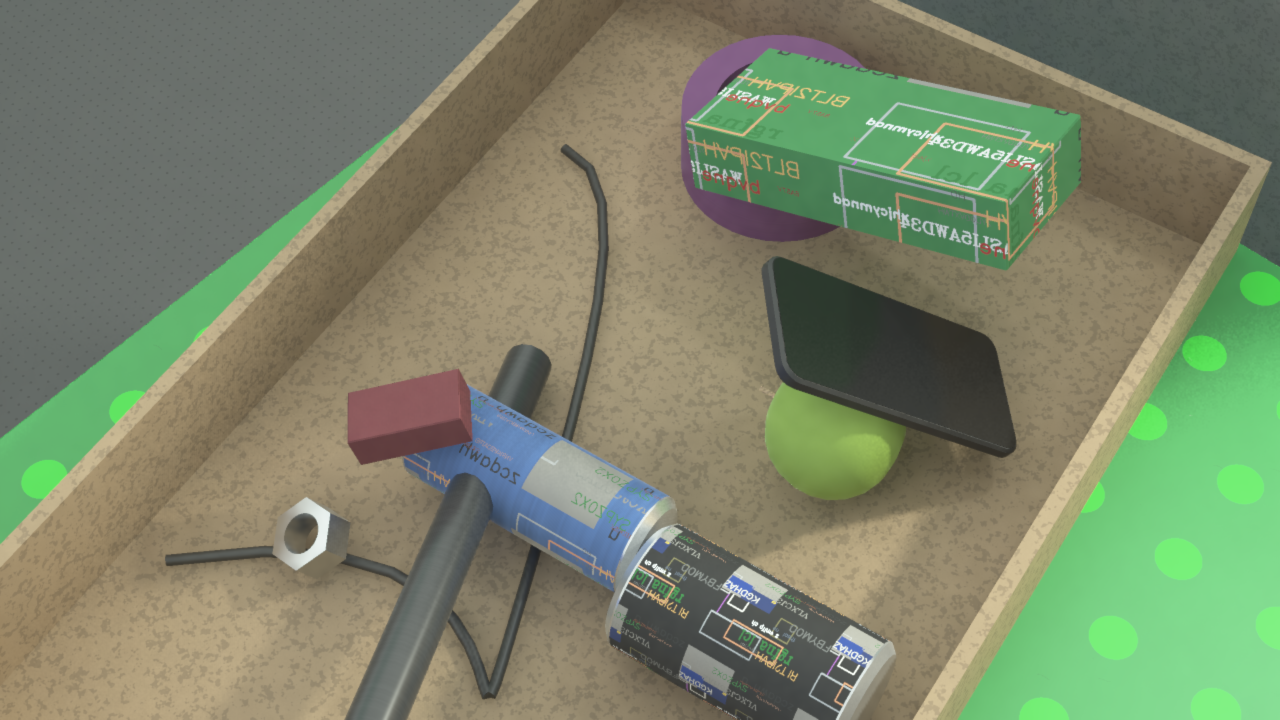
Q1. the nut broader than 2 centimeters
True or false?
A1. true

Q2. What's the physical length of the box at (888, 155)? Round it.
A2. 19 centimeters

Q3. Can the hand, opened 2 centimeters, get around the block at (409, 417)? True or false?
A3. false

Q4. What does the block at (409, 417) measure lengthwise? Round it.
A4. 6 centimeters

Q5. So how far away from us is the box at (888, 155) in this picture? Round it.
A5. 93 centimeters

